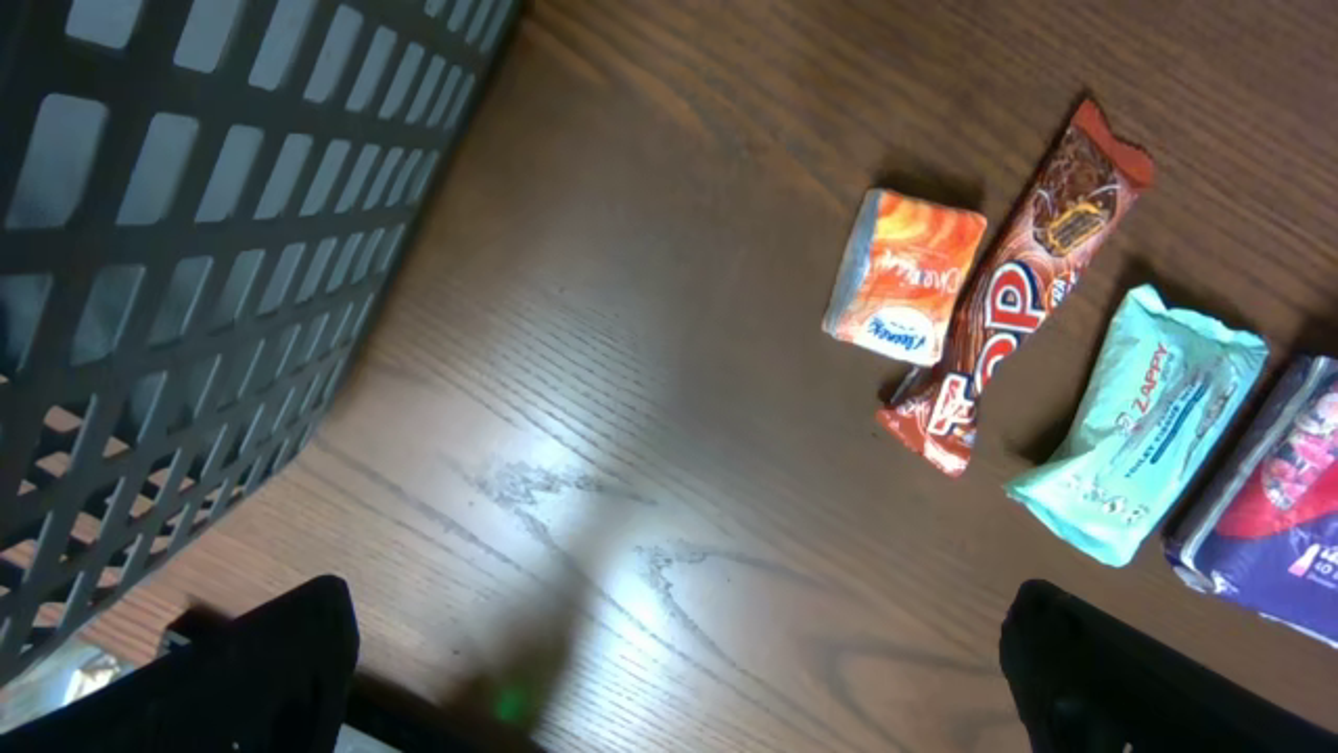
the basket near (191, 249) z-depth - 17 cm
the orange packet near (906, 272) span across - 6 cm
